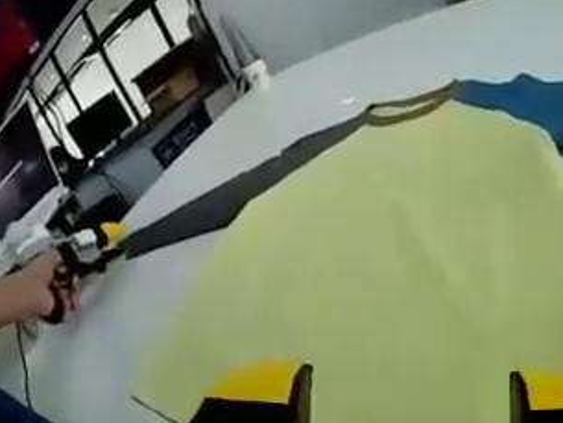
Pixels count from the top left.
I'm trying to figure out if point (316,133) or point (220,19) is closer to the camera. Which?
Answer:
point (316,133)
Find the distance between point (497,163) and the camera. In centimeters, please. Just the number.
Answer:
28.2
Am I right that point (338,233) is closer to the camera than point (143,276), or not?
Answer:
yes
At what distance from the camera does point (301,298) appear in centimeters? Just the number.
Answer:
29.6
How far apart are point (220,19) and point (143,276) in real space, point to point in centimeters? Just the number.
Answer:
258.2
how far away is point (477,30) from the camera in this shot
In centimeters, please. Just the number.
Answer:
62.8
